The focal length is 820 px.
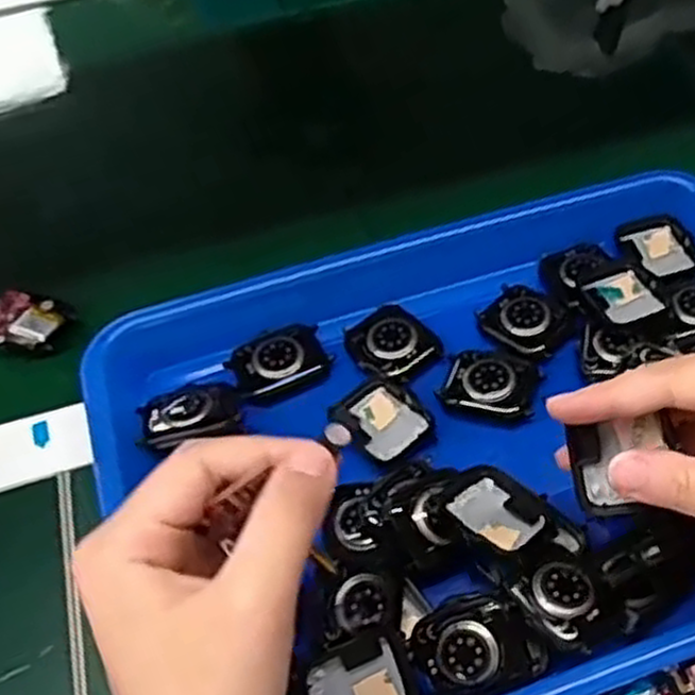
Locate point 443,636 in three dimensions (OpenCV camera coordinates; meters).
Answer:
(0.036, 0.109, 0.299)

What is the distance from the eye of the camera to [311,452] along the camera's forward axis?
0.258 meters

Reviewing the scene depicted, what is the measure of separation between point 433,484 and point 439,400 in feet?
0.192

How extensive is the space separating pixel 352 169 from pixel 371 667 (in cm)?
109.9

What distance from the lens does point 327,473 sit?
25.1cm

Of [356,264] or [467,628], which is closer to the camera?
[467,628]

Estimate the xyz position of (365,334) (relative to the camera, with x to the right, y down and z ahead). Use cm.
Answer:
(1.1, -0.4, 41.4)

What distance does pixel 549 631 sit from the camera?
287 mm

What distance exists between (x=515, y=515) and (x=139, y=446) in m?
0.172

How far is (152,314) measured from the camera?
42.6 centimetres

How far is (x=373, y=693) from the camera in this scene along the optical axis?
30.5 centimetres

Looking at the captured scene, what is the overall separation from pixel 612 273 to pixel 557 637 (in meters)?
0.198

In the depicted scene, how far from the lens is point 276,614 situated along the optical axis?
8.99 inches

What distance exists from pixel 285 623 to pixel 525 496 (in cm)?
14.0

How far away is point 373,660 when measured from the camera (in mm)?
305

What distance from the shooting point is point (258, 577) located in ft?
0.743

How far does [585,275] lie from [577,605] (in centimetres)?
17.9

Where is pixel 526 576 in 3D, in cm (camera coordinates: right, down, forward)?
(6.8, 8.8, 30.1)

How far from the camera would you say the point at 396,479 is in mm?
355
